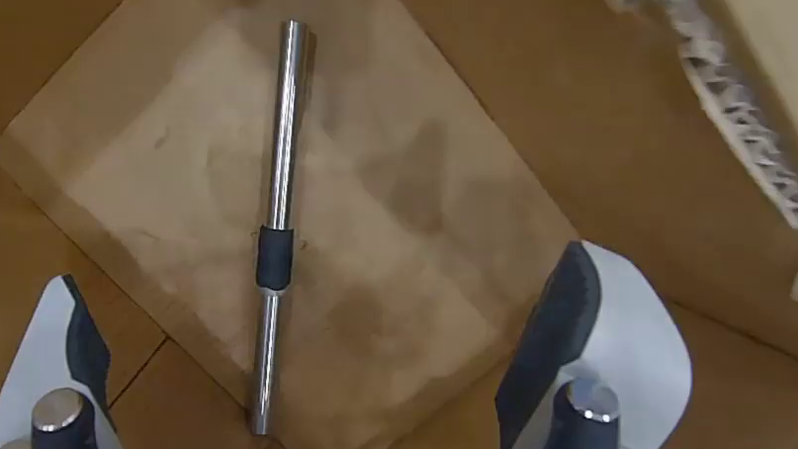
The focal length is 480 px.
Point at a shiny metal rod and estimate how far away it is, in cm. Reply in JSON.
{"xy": [294, 42], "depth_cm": 23.3}
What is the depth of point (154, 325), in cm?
27.7
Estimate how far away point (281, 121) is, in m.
0.243
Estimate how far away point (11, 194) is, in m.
0.252
